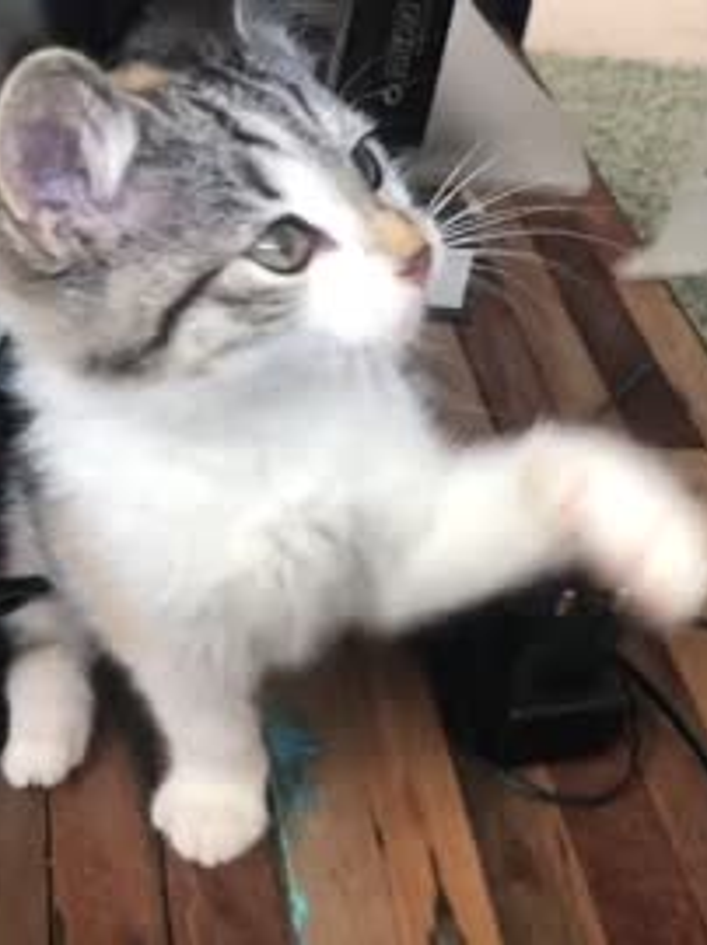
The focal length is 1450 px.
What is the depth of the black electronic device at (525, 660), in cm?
31.6
